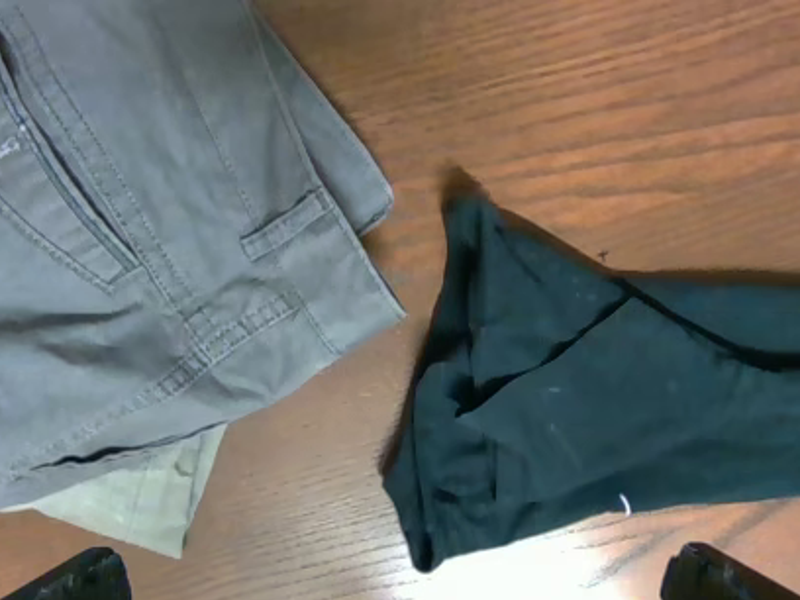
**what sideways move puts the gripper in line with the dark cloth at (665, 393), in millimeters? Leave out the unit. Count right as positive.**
144

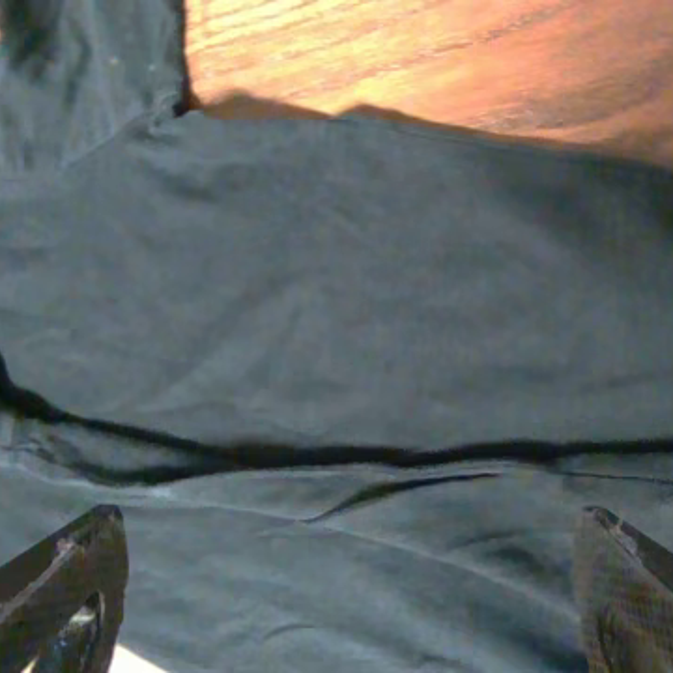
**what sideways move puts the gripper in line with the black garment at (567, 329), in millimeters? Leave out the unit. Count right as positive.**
70

